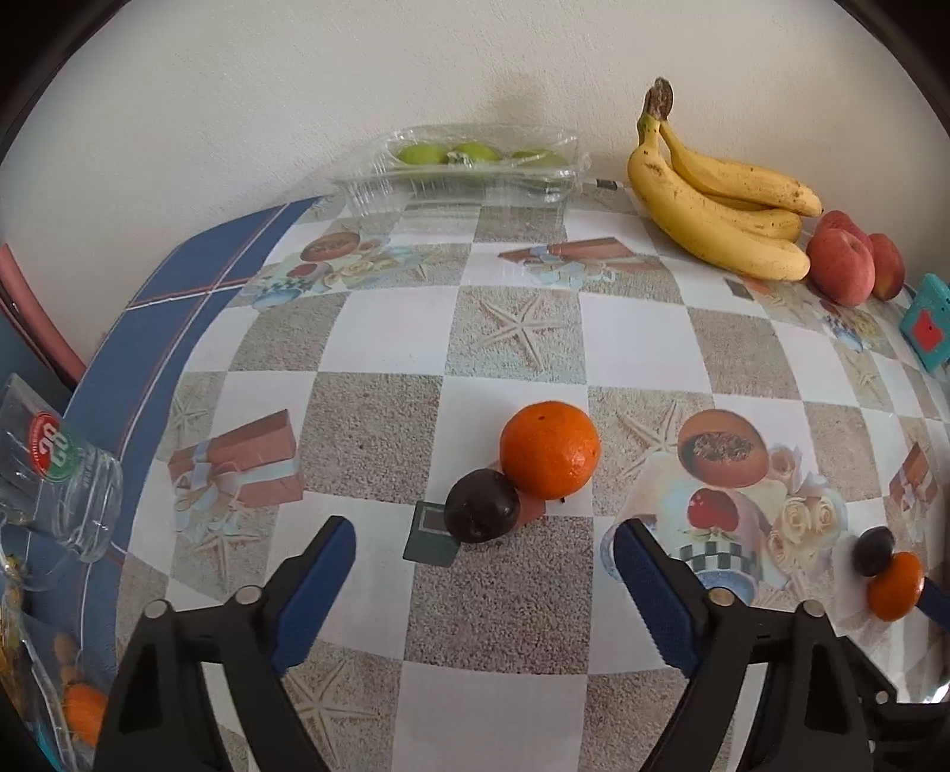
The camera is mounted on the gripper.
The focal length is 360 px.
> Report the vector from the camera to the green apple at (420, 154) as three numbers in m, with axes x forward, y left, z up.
(0.263, 0.055, 0.238)
